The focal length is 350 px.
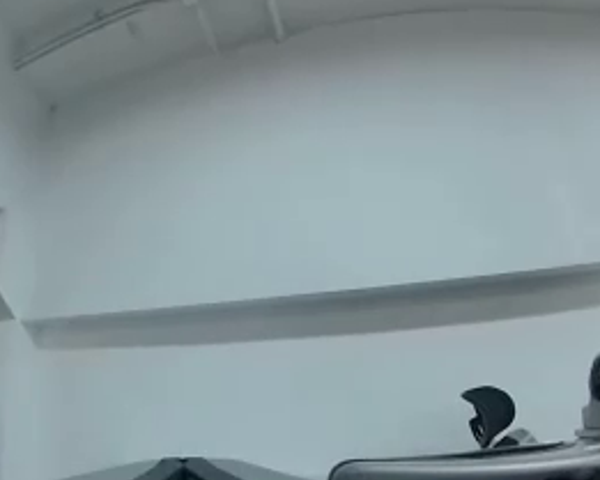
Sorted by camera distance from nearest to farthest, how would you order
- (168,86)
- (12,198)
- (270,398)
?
(270,398), (12,198), (168,86)

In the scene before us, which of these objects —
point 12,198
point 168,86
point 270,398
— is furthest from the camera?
point 168,86

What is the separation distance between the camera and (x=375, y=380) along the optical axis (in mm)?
1421

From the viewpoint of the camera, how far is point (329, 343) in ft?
4.90

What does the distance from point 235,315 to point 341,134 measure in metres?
1.00

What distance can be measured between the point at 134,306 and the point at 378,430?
119.1 cm

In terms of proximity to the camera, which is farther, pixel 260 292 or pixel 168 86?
pixel 168 86

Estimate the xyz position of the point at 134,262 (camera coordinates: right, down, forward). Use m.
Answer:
(-0.776, 0.098, 1.516)

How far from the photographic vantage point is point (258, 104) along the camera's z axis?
184.1 centimetres

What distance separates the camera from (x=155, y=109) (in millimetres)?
1914

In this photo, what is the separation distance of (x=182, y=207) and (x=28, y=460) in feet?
5.33

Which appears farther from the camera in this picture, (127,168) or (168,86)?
(168,86)

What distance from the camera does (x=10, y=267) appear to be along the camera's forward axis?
1.42 meters

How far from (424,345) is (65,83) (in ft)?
8.59

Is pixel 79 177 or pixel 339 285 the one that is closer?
pixel 339 285

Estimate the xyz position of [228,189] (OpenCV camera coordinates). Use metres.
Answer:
(-0.328, -0.246, 1.640)

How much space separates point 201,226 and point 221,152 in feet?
1.37

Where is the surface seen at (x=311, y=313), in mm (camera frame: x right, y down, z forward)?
(57, 321, 1546)

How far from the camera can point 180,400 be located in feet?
4.57

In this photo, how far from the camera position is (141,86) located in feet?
6.61

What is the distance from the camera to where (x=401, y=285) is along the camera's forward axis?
1429mm

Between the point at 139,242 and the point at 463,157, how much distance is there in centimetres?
156.6

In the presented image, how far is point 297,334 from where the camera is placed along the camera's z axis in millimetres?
1511
